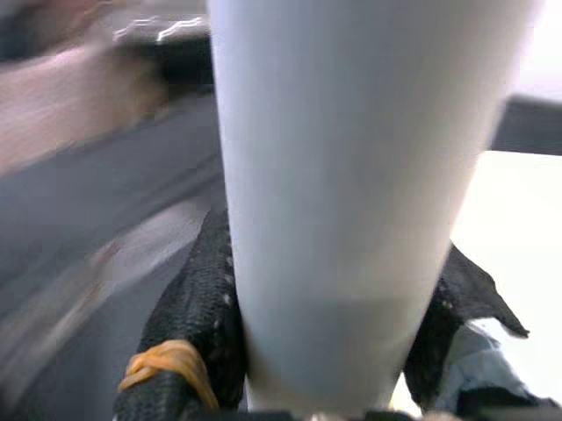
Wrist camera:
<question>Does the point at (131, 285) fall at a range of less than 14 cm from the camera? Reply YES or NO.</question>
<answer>NO</answer>
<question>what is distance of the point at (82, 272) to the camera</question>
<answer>The range from the camera to the point at (82, 272) is 28.3 cm.</answer>
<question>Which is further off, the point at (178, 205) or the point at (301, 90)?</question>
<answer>Between the point at (301, 90) and the point at (178, 205), the one that lies farther from the camera is the point at (178, 205).</answer>
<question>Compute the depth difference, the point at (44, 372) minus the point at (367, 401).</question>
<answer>Taking the point at (367, 401) as the reference, the point at (44, 372) is farther away by 15.9 cm.</answer>
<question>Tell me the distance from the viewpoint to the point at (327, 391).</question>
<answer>The camera is separated from the point at (327, 391) by 6.3 cm.</answer>
